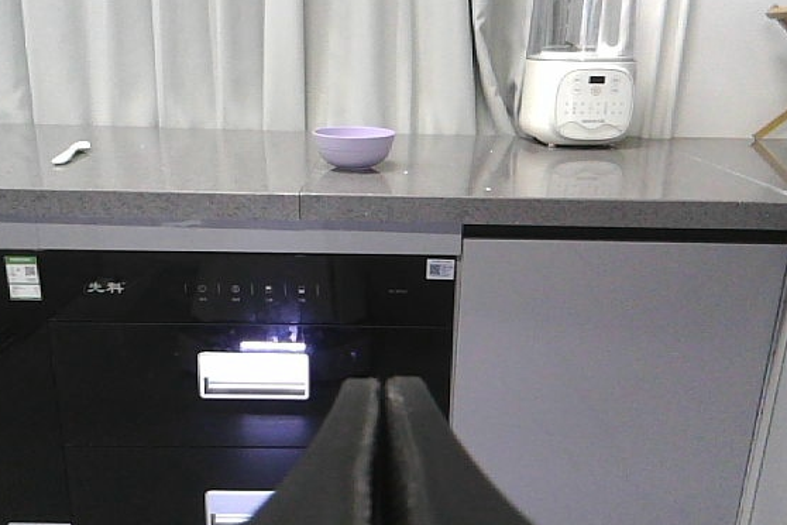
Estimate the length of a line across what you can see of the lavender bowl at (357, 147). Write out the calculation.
Real size ≈ 11.3 cm
Edges: (318, 147), (389, 147)
Size in the image = 389 − 318 = 71 px
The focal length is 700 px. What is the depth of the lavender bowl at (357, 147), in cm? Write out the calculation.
Depth = focal length × real size / size in the image = 700 × 11.3 / 71 = 111.4 cm
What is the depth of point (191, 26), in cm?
152.6
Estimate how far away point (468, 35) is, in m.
1.520
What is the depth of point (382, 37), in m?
1.531
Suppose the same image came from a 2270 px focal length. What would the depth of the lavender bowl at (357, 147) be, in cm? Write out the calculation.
Depth = focal length × real size / size in the image = 2270 × 11.3 / 71 = 361.3 cm
